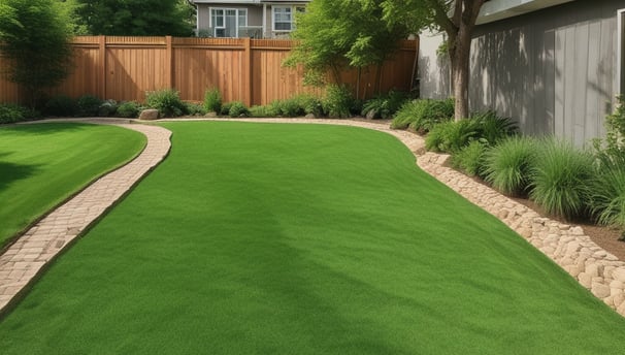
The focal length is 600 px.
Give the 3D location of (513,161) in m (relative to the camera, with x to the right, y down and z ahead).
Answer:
(2.66, -0.21, 7.92)

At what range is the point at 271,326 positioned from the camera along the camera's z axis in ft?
12.8

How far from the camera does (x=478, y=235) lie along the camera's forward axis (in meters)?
6.21

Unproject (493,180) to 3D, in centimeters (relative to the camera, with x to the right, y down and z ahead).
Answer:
(251, 4, 828)

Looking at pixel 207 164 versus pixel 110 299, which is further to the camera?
pixel 207 164

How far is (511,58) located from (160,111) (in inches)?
382

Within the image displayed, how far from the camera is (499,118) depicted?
480 inches

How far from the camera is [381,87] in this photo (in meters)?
19.2

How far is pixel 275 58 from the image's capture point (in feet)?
62.3

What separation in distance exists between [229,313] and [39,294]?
1.45 metres

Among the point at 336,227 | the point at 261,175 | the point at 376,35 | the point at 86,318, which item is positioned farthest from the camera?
the point at 376,35

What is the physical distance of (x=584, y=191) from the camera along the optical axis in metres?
6.75

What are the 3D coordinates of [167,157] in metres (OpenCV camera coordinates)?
(-2.39, -0.33, 9.85)

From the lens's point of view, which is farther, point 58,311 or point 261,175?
point 261,175

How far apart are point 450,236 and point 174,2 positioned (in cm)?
2947

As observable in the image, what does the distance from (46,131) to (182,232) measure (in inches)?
328

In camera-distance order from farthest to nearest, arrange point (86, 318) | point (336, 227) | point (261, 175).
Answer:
point (261, 175)
point (336, 227)
point (86, 318)

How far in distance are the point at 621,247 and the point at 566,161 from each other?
1.43 metres

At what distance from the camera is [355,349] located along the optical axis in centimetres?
364

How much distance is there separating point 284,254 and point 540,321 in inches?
85.5

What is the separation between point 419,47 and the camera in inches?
744

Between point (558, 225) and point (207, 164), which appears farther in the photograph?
point (207, 164)

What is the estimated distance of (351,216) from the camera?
6.68 metres
